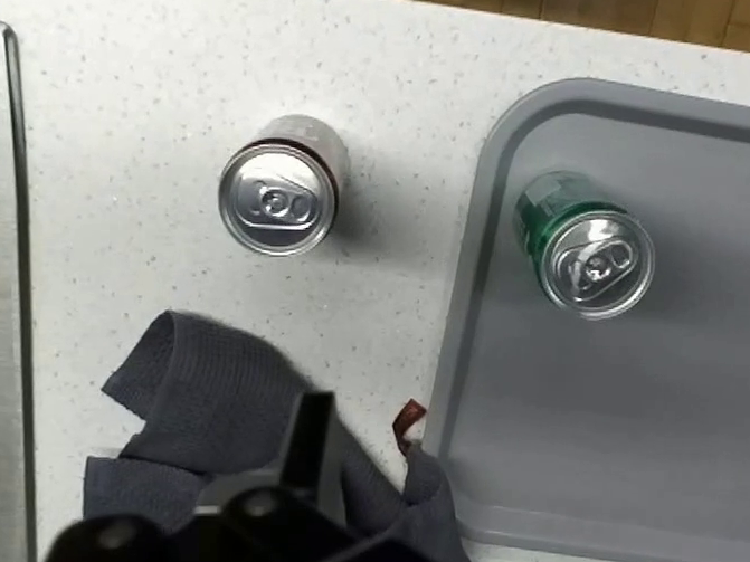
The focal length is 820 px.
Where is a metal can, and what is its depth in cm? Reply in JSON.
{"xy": [284, 177], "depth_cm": 37.4}
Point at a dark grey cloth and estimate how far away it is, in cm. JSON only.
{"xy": [209, 386], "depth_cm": 49.4}
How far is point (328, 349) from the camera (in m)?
0.52
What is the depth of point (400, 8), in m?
0.44
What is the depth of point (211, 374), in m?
0.49
